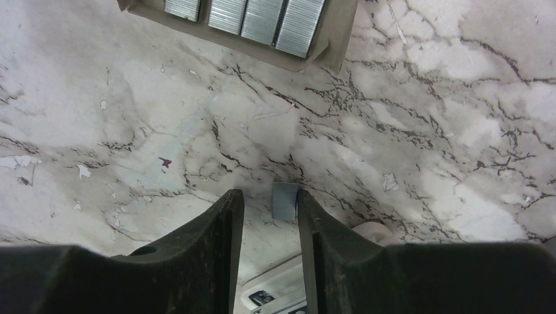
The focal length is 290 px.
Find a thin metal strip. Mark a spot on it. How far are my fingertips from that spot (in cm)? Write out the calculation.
Where the fingertips would meet: pixel (269, 194), depth ~ 14.9 cm
Thin metal strip: pixel (301, 34), depth ~ 10.5 cm
Forward = object depth - fingertip depth = 10.5 - 14.9 = -4.4 cm
Right of the fingertips ~ 1.3 cm
Down from the fingertips ~ -6.5 cm
Straight-line distance = sqrt(forward**2 + right**2 + down**2) = sqrt((-4.4)**2 + 1.3**2 + (-6.5)**2) = 8.0 cm
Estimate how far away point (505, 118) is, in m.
0.12
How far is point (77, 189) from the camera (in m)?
0.16
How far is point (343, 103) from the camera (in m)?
0.12
